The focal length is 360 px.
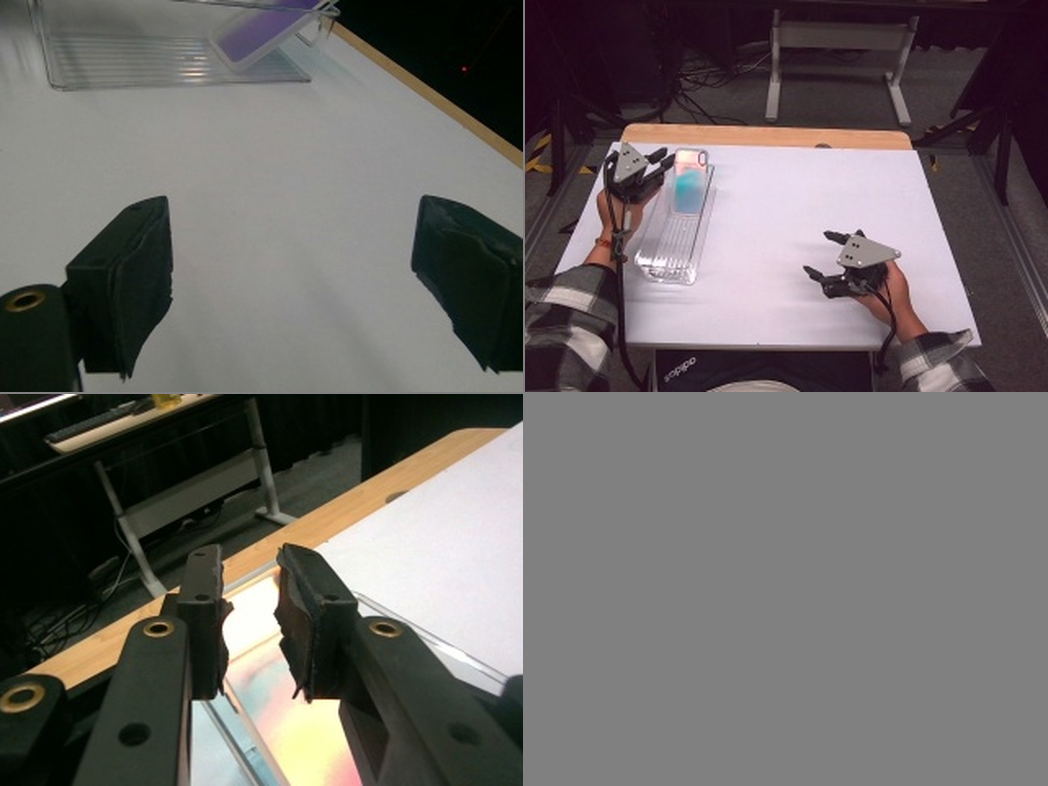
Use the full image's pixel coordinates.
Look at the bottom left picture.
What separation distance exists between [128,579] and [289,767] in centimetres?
167.8

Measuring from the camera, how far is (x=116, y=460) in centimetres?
148.8

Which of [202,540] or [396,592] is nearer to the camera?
[396,592]

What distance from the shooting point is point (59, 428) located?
3.961ft

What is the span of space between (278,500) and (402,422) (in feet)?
2.673

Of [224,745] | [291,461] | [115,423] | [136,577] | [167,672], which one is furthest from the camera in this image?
[291,461]

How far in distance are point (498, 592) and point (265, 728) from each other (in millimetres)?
199

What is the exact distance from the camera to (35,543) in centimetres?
126.4

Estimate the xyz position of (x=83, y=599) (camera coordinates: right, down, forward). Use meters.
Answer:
(-0.724, 0.037, 1.383)

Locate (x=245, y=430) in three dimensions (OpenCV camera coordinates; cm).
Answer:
(-8.0, -78.8, 175.1)

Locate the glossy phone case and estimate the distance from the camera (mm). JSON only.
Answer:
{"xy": [289, 708], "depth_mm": 230}

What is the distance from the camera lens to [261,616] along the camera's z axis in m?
0.307

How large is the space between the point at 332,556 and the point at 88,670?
0.260 meters

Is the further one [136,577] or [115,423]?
[136,577]

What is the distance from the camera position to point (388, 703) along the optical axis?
0.205 ft

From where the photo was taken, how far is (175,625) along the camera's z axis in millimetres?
77

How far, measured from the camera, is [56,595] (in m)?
1.390

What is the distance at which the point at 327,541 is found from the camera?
38.2cm
